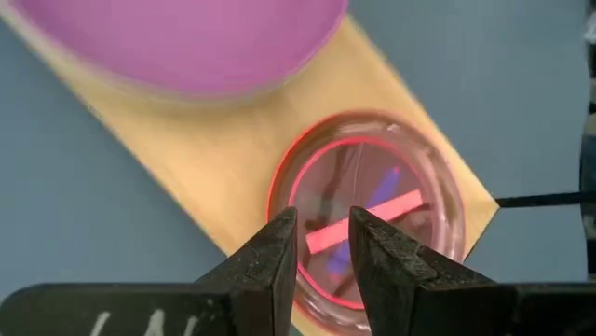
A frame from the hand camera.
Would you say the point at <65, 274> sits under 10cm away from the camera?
no

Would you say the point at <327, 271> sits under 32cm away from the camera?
yes

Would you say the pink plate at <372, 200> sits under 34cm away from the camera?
yes

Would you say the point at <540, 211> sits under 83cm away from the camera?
yes

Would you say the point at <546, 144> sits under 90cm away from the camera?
yes

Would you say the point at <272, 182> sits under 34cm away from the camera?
yes

